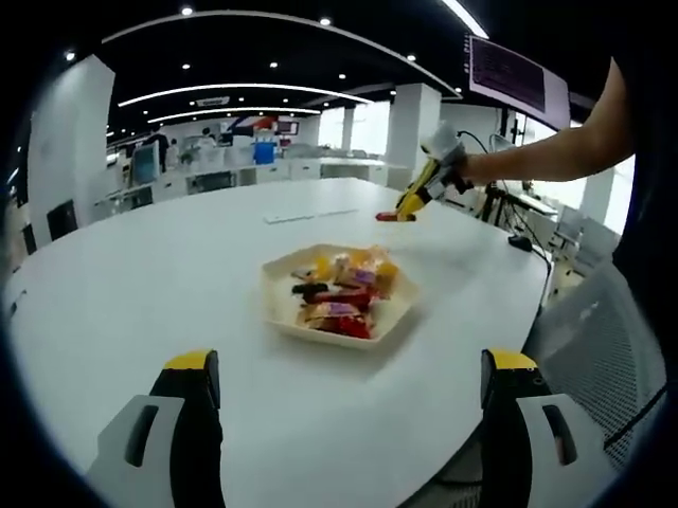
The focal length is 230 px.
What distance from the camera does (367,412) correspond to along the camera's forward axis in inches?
6.36

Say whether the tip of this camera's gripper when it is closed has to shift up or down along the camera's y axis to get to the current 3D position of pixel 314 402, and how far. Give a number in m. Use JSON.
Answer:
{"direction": "down", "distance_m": 0.078}

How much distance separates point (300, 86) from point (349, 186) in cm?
507.4

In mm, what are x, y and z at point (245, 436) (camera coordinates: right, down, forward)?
(-84, 146, 124)

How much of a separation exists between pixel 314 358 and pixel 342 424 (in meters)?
0.080

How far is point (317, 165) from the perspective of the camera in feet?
8.619

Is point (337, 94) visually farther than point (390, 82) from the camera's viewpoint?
Yes

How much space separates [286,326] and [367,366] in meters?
0.091

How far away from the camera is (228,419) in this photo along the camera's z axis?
5.25 inches

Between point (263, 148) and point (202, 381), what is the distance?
2.648m

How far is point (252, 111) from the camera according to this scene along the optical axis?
5.330m

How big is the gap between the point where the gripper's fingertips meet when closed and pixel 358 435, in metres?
0.097

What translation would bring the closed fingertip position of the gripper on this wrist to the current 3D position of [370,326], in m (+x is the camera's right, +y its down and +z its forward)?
(0.026, 0.024, 0.108)

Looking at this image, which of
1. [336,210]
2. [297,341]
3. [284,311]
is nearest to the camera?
[297,341]

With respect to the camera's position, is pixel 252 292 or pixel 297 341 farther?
pixel 252 292

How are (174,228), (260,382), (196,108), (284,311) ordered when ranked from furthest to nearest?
(196,108) → (174,228) → (284,311) → (260,382)

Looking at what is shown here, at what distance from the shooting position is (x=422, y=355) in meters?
0.224

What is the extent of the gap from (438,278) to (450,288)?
0.033 m

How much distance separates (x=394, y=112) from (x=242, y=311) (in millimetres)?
4885

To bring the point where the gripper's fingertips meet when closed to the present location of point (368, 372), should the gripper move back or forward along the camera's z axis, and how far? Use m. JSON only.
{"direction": "forward", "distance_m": 0.078}

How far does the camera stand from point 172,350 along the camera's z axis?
0.179m

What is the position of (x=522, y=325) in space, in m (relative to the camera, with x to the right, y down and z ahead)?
(0.274, 0.107, 0.261)

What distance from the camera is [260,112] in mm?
5448

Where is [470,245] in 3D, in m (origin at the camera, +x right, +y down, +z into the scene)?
(0.327, -0.034, 0.535)

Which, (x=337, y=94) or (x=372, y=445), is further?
(x=337, y=94)

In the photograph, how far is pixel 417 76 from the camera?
3221mm

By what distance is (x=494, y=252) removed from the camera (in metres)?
0.510
